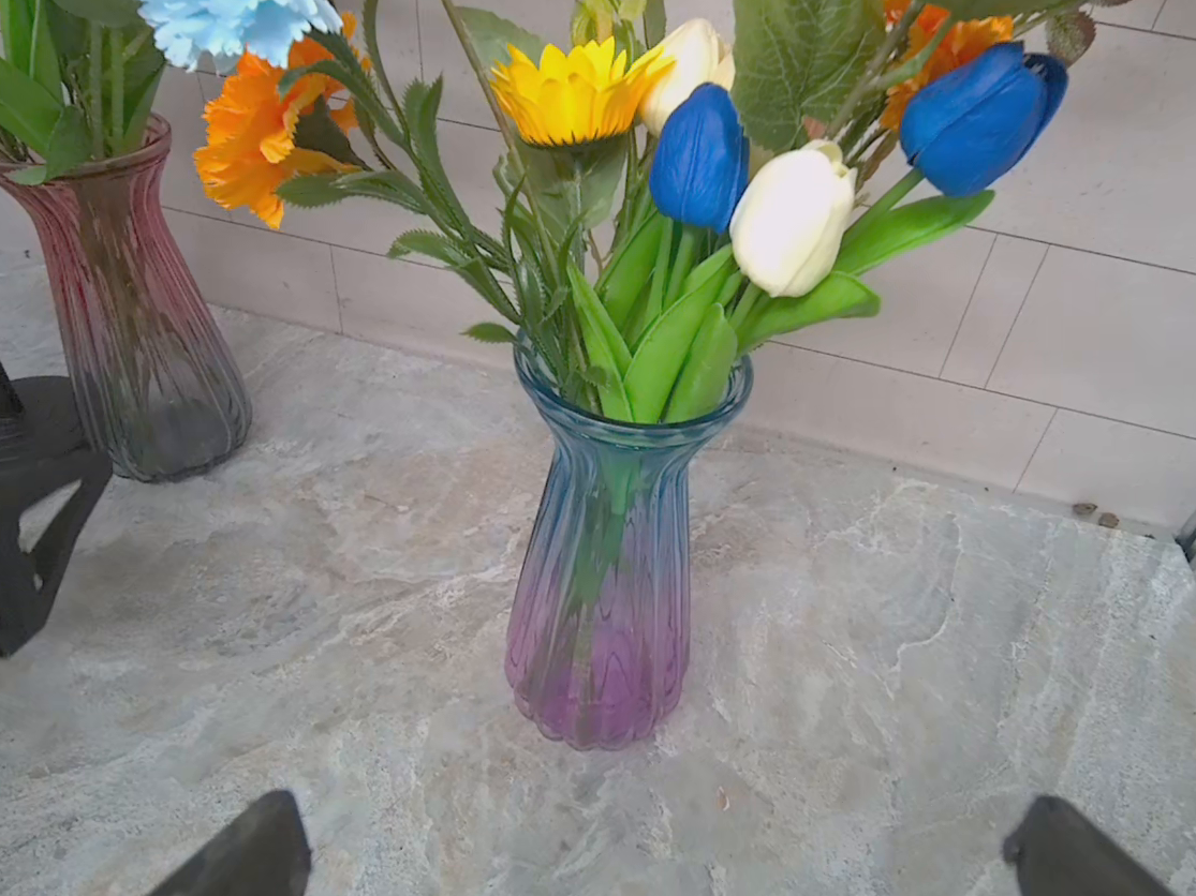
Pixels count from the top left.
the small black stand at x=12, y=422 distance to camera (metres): 0.505
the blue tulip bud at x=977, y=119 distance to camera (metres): 0.200
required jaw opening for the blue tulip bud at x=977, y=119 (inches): 1.2
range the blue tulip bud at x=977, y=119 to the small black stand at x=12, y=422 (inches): 24.7
